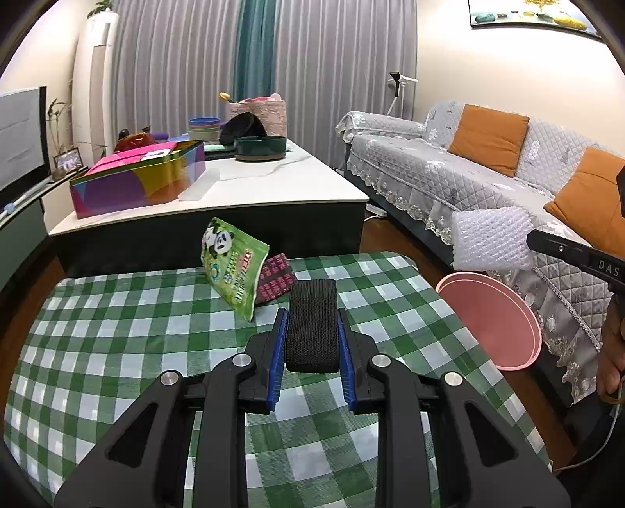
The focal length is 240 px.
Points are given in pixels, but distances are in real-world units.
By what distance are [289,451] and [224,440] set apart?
16.2cm

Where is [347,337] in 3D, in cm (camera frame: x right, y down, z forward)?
(1.4, 3.3, 9.1)

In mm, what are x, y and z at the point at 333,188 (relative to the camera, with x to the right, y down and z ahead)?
(35, -111, 395)

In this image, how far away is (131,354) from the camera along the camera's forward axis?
0.669 feet

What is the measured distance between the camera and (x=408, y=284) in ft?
1.132

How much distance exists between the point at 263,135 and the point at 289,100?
1.480 metres

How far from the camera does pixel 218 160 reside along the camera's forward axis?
23.49 inches

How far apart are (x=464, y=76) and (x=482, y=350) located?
2032mm

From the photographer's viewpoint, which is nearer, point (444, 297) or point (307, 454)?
point (307, 454)

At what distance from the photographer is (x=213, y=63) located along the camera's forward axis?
1.398 metres

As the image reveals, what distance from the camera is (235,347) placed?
0.784 feet

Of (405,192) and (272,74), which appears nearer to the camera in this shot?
(405,192)

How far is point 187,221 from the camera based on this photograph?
0.307 metres

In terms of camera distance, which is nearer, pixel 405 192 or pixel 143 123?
pixel 405 192

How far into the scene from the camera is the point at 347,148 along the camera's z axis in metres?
1.722

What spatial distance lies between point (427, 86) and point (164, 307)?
8.256 feet

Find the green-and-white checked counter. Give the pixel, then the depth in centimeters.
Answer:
[117, 332], 22.2 centimeters

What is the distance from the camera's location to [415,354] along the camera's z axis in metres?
0.241
